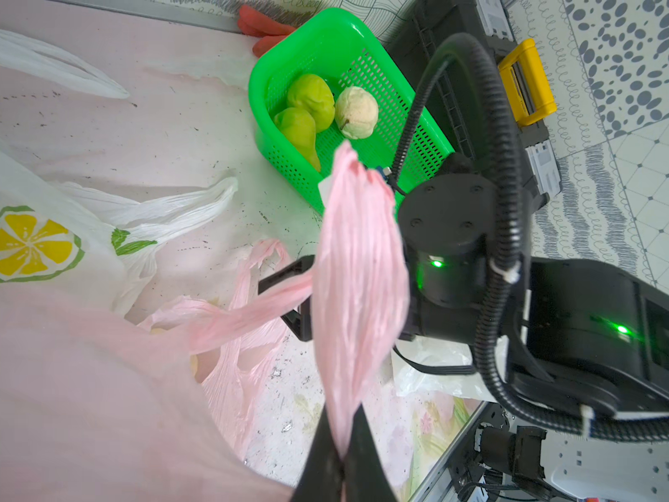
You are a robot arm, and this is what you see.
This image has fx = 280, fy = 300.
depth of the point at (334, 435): 7.3 cm.
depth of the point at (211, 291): 33.0 cm.
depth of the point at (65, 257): 22.0 cm.
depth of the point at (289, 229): 39.9 cm.
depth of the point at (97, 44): 30.8 cm.
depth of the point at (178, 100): 34.5 cm.
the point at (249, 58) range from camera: 40.9 cm.
